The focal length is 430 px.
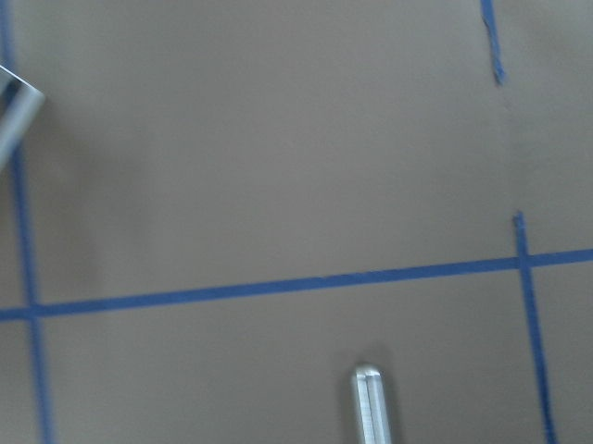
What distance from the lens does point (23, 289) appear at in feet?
1.13

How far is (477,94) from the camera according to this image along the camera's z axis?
35.9 centimetres

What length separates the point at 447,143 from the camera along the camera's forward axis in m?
0.36

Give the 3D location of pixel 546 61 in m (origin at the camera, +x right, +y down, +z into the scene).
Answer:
(0.210, -0.138, 0.361)

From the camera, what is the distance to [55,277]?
0.34m

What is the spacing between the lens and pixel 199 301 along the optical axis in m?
0.34

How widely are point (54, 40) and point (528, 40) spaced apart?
0.40m

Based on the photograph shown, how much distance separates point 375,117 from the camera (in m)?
0.36

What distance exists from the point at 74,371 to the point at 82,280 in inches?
2.82

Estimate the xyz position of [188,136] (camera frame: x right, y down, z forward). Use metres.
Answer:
(-0.089, -0.072, 0.353)

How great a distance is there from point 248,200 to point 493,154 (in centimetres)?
20.5

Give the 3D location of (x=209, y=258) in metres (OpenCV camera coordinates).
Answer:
(-0.070, 0.027, 0.347)

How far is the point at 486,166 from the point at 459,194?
0.03 metres

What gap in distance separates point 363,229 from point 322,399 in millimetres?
139

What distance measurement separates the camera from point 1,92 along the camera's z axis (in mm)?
349

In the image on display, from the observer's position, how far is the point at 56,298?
34.3cm

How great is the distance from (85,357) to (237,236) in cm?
15.3

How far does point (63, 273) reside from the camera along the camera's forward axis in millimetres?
345
